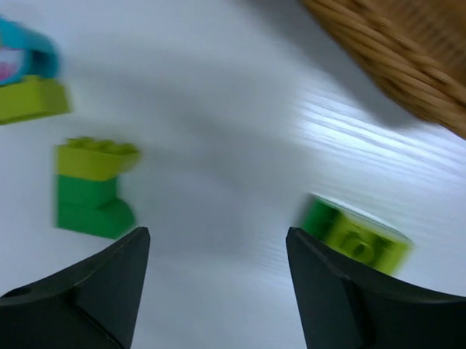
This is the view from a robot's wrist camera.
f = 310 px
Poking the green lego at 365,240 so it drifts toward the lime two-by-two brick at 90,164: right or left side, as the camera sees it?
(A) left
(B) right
B
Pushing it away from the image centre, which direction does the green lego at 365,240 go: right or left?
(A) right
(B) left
A
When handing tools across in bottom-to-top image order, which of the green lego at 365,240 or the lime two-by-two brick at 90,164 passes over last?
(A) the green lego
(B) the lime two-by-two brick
B
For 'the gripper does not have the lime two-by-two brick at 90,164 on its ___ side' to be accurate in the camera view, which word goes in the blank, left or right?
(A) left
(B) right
B
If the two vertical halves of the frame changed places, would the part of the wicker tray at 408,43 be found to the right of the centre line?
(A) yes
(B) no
B
